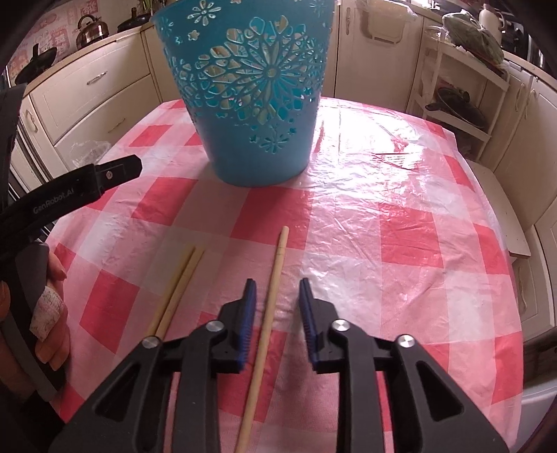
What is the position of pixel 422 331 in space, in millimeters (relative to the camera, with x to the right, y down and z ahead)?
(92, 62, 103)

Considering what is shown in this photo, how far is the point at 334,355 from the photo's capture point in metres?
0.066

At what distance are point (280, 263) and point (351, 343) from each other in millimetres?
78

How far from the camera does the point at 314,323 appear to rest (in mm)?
82

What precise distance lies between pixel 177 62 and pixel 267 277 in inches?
6.01

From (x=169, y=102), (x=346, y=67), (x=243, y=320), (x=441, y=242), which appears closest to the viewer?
(x=243, y=320)

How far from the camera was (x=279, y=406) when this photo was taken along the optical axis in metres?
0.088

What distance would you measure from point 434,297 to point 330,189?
0.398 ft

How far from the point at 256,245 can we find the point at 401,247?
10.8cm

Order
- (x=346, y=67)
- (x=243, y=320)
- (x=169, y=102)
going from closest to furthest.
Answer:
(x=243, y=320)
(x=169, y=102)
(x=346, y=67)

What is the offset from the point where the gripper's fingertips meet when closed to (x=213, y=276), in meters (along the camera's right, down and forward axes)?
(-0.044, -0.008, 0.007)

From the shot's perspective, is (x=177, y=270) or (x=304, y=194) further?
(x=304, y=194)

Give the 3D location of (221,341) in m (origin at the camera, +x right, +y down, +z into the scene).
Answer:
(-0.022, 0.042, 0.073)

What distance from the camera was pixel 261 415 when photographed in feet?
0.278

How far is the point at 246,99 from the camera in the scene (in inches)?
4.35

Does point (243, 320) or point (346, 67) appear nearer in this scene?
point (243, 320)

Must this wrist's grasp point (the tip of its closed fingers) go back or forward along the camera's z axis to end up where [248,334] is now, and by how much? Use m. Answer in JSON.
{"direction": "back", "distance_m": 0.045}

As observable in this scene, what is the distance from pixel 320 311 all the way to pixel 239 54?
0.137 m

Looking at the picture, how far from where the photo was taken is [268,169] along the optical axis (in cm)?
16.7

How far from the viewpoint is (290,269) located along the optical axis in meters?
0.138

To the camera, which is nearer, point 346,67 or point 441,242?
point 441,242

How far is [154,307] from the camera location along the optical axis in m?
0.122

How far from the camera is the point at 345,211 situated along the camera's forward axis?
163mm

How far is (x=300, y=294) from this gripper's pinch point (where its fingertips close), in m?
0.020

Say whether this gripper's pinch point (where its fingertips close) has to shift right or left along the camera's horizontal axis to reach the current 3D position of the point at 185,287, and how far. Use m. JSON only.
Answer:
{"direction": "left", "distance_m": 0.064}

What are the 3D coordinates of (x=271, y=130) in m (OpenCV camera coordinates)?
(-0.005, -0.071, 0.135)

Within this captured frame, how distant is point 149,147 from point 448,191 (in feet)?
1.209
